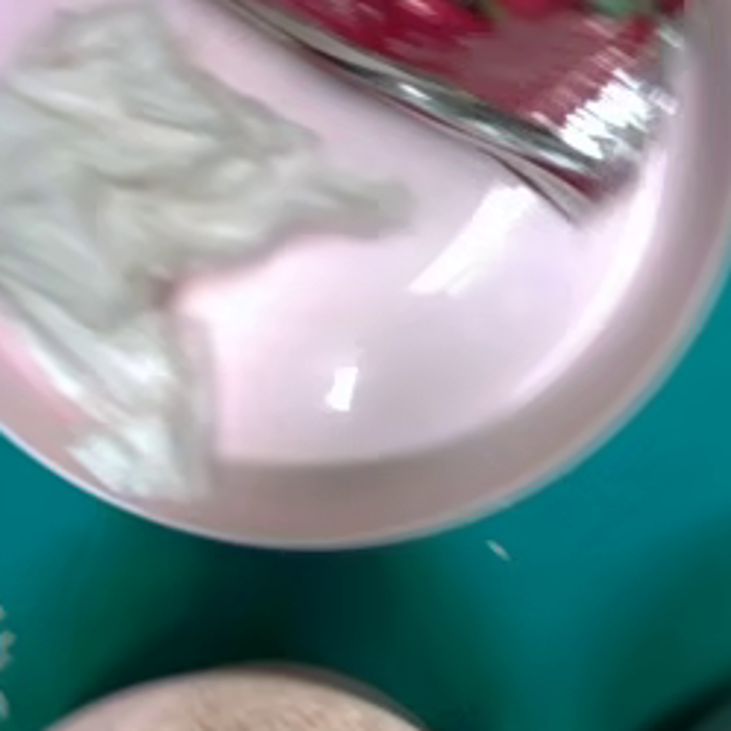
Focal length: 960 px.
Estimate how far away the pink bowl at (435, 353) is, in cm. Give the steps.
Physical size ≈ 10.5 cm
Opposite edges: (285, 544), (295, 57)
Size in pixels = √((295 - 285)² + (544 - 57)²) = 487 px
Distance from the camera = focal length × physical size / size in pixels = 960 × 10.5 / 487 = 20.7 cm
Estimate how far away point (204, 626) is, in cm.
22.4
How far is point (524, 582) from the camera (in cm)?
22.8
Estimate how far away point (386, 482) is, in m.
0.215
